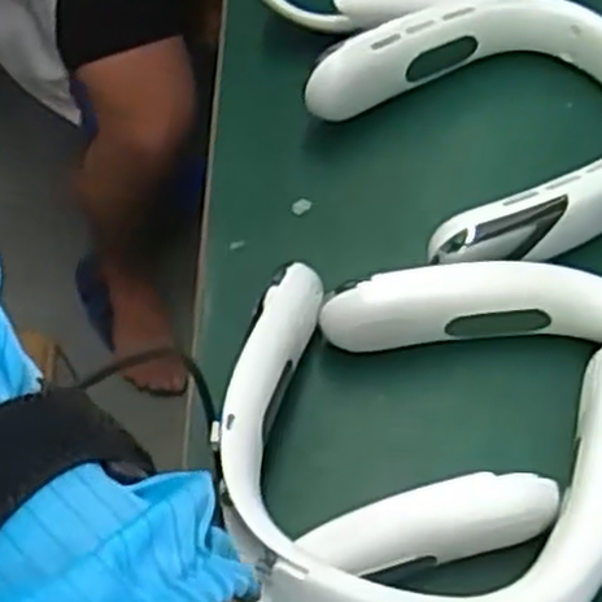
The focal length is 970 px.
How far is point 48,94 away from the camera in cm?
118.2

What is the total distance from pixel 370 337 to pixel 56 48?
73.2cm

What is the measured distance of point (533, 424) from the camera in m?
0.556

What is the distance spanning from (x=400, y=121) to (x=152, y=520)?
20.88 inches

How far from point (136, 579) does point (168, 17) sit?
3.299 ft

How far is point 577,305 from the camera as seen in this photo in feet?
1.726

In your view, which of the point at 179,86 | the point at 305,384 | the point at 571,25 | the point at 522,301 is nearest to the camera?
the point at 522,301

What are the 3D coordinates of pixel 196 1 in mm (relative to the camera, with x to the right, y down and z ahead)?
(-116, -332, 1067)

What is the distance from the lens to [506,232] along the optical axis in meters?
0.549

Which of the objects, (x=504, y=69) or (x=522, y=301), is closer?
(x=522, y=301)

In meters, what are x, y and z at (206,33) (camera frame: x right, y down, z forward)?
(-0.106, -0.303, 1.088)

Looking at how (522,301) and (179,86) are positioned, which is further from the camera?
(179,86)

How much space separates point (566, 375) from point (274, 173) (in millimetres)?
229

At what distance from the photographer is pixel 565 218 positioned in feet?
1.822

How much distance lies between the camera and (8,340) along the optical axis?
0.193 metres

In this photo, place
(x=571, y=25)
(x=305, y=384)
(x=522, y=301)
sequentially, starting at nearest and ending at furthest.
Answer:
(x=522, y=301) < (x=305, y=384) < (x=571, y=25)

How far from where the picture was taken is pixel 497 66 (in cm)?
67.4

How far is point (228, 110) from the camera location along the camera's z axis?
685 millimetres

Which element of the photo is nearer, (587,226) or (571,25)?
(587,226)

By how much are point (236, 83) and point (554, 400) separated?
32.2 cm

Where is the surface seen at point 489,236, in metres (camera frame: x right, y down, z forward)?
(0.107, -0.037, 0.546)

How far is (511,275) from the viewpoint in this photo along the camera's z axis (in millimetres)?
531

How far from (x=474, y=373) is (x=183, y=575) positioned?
42.0 centimetres
